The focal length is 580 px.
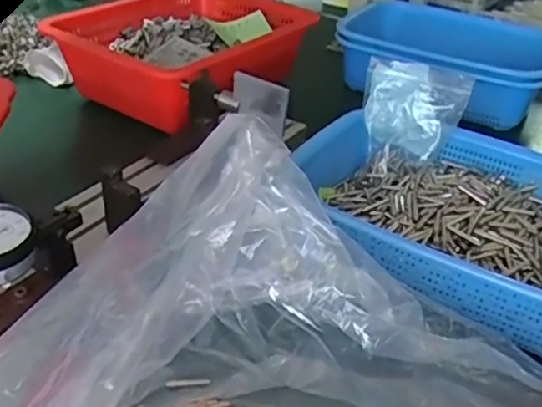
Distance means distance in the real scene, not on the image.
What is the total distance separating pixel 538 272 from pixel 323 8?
2.710ft

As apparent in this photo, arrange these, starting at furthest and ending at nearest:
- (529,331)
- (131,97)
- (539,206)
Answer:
1. (131,97)
2. (539,206)
3. (529,331)

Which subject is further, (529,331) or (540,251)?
(540,251)

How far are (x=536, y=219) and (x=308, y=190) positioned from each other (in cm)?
27.0

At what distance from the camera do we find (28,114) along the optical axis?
77.8 cm

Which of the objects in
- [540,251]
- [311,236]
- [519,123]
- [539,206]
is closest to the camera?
[311,236]

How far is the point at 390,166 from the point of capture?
1.954ft

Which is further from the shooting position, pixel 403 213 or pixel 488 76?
pixel 488 76

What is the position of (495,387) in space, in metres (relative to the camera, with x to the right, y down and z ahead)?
(0.149, 0.122, 0.384)

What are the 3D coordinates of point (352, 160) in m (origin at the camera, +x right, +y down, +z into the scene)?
(0.083, -0.045, 0.595)

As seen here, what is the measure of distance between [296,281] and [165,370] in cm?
11.8

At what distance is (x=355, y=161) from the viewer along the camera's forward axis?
592 mm

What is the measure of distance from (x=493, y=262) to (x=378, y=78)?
0.210 meters

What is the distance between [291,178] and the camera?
346 mm

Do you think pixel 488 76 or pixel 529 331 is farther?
pixel 488 76

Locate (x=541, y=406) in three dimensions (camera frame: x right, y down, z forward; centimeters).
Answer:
(17.5, 13.1, 37.5)

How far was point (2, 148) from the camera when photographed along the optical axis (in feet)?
2.579

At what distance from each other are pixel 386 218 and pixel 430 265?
0.094 metres

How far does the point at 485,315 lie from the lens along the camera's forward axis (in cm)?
42.1

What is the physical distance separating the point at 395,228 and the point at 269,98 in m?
0.173

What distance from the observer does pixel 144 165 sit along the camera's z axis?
57.5 centimetres

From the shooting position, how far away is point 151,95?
0.643 meters

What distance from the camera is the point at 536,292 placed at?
1.228ft
